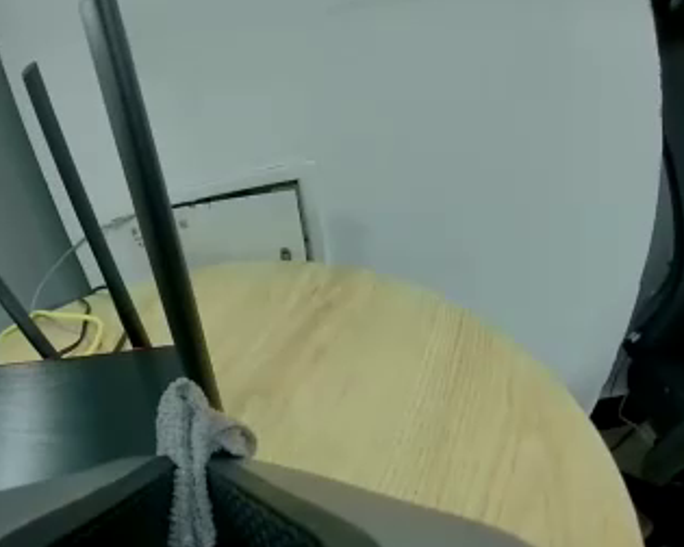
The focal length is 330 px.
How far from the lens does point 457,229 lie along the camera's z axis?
0.422m

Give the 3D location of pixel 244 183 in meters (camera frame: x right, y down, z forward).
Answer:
(-0.114, -0.113, 0.389)

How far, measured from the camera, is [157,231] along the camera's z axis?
0.094m

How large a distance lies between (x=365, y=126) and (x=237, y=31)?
0.176 metres

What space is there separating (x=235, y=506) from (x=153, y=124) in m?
0.430

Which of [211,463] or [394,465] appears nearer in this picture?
[211,463]

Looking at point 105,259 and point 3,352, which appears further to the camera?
point 3,352

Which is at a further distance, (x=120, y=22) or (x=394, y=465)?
(x=394, y=465)

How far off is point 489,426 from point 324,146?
0.320 metres

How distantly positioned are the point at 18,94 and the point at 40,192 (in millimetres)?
264

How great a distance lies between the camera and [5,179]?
1.253ft

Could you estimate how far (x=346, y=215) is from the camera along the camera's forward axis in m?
0.415

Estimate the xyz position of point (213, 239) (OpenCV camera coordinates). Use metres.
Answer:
(-0.159, -0.046, 0.397)

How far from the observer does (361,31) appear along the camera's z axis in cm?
32.4

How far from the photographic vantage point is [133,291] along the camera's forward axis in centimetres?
34.0

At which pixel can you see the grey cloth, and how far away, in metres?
(192, 472), 0.085 metres

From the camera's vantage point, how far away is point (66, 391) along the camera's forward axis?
12.4 cm

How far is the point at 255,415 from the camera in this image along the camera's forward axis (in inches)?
6.85
